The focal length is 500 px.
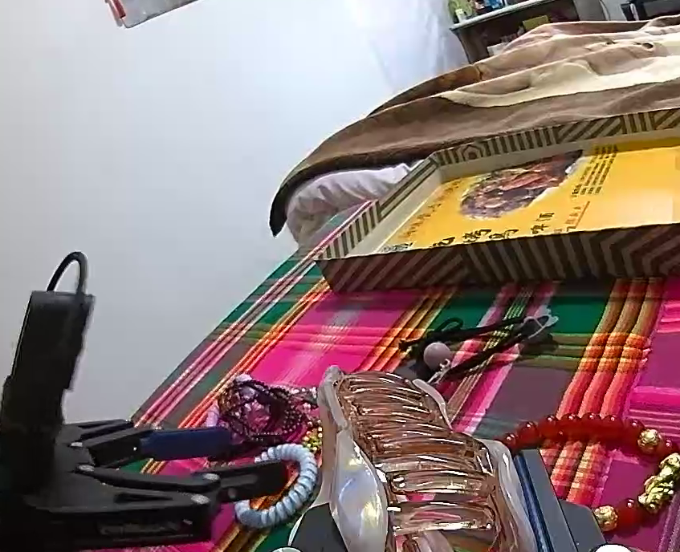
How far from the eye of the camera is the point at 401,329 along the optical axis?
0.330m

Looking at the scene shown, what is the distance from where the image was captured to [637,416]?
172mm

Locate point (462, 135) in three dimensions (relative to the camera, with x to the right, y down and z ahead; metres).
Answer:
(0.208, -0.256, 0.842)

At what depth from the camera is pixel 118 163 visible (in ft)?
4.539

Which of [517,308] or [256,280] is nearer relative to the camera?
[517,308]

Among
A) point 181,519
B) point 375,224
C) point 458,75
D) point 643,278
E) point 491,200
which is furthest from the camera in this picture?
point 458,75

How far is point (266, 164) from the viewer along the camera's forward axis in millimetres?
1735

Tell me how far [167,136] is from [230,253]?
0.445 metres

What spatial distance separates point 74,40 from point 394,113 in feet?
3.498

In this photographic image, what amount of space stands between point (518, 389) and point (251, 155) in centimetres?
160.1

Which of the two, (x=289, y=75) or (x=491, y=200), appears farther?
(x=289, y=75)

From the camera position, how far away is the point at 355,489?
87mm

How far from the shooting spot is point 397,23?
2198 millimetres

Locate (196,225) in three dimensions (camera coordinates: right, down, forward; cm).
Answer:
(-47.0, -17.1, 155.8)

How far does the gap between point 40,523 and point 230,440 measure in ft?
0.511

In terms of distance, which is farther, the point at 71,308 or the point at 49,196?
the point at 49,196

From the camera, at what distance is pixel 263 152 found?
1.729 meters

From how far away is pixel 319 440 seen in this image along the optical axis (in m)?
0.269

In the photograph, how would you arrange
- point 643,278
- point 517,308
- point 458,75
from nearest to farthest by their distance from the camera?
point 643,278 → point 517,308 → point 458,75

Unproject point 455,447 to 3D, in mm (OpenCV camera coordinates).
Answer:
(23, 35, 94)

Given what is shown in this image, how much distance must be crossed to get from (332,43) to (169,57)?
74.1 centimetres

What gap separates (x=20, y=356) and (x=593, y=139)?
0.484 metres

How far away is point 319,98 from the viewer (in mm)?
1889
